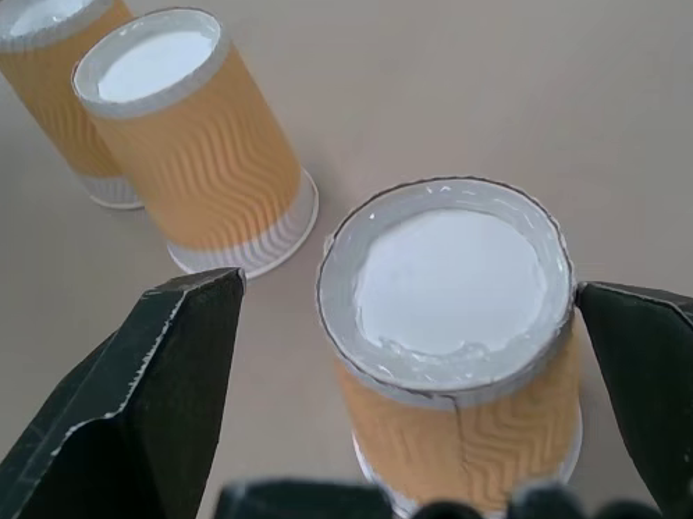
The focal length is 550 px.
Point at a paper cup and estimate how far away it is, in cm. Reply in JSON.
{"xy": [176, 105], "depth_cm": 17.9}
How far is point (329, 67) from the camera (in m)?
0.306
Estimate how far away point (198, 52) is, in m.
0.184
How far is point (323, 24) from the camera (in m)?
0.334
